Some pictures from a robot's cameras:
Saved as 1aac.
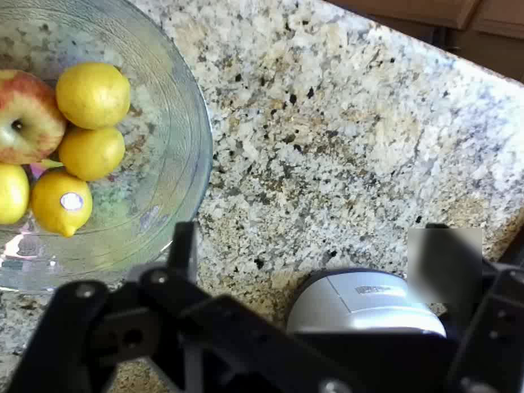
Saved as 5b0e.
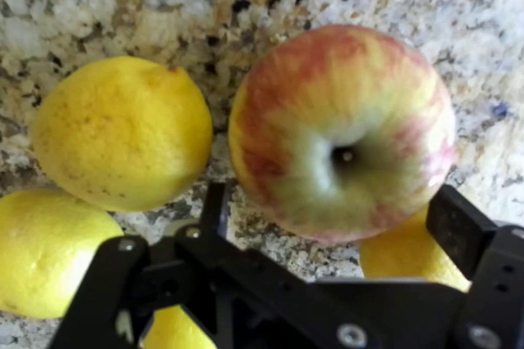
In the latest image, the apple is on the right.
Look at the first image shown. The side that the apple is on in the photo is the left.
